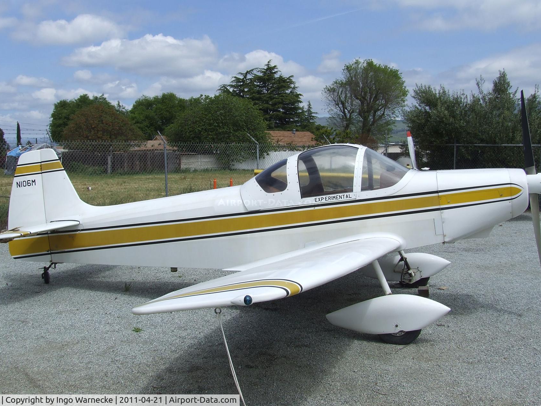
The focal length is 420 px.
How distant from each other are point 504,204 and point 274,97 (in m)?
68.7

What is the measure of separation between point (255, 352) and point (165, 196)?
29.0ft

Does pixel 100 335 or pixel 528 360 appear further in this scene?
pixel 100 335

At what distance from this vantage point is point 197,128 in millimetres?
37917

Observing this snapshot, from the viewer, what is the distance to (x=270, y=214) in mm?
4805

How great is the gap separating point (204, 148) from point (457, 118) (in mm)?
8110

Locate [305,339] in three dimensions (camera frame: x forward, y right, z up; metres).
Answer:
(4.16, 0.35, -1.37)

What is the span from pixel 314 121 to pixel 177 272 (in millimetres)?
74600

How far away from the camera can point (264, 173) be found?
4.99m

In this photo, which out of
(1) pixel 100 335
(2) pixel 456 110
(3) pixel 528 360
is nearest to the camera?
(3) pixel 528 360

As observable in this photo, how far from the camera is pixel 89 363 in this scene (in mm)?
3745

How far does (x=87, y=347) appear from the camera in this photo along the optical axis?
4053mm

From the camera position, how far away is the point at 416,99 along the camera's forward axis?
13.6 meters

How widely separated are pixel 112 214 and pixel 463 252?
236 inches

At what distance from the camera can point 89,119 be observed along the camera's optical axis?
41.8 meters

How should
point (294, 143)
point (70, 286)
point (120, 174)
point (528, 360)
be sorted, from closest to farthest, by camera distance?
point (528, 360) < point (70, 286) < point (120, 174) < point (294, 143)

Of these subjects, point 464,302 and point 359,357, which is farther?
point 464,302

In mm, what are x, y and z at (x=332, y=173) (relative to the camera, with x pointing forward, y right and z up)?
(4705, 703, 331)

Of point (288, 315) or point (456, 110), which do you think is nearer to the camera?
point (288, 315)

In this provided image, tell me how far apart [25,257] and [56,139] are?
257 feet

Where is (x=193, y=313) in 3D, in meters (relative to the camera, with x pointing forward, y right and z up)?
(4.92, -0.91, -1.31)

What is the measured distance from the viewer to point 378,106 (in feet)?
199

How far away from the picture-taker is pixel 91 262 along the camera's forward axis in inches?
219
